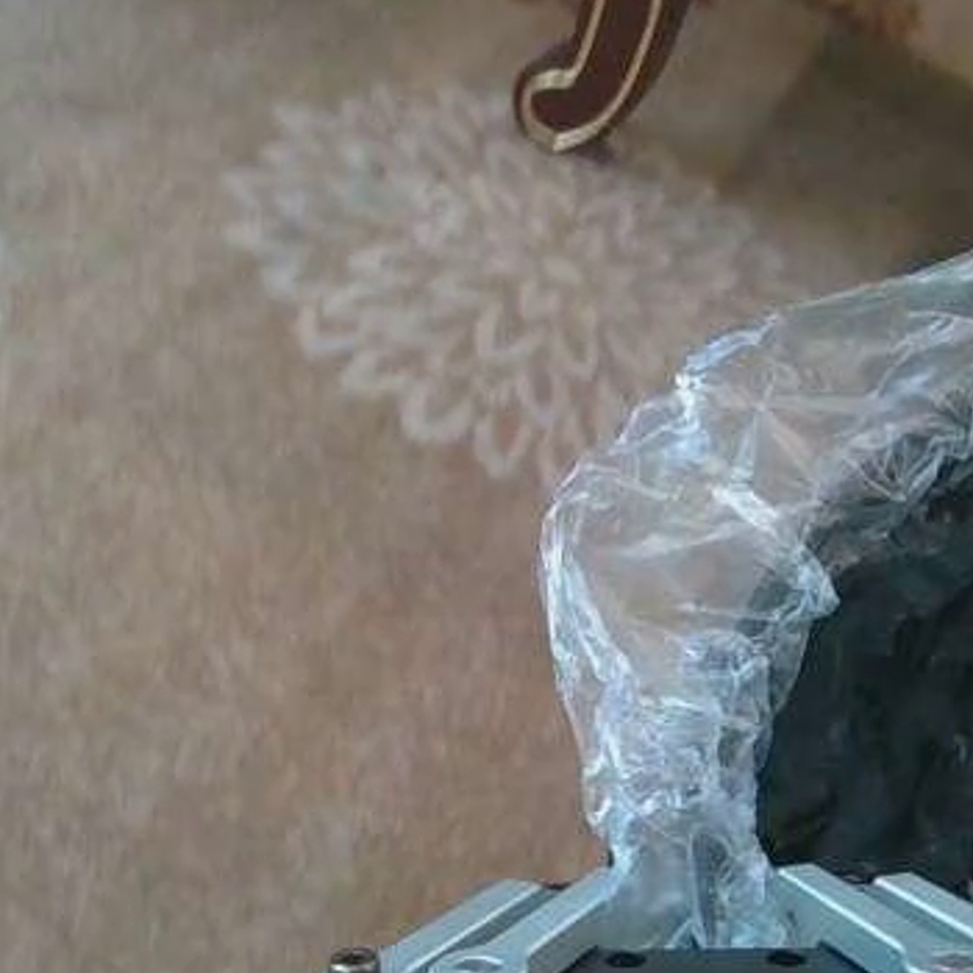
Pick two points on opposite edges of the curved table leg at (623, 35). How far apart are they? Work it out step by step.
Physical size: about 7.0 cm
Opposite edges: (583, 13), (665, 59)
Size in pixels = sqrt((665 - 583)^2 + (59 - 13)^2) = 94 px
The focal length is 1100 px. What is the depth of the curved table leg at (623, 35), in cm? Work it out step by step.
Distance = focal length * physical size / size in pixels = 1100 * 7.0 / 94 = 81.9 cm
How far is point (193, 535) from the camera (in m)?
0.559
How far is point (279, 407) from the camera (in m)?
0.630
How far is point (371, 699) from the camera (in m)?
0.544
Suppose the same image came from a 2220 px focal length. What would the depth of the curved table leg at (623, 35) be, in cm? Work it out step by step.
Distance = focal length * physical size / size in pixels = 2220 * 7.0 / 94 = 165.3 cm
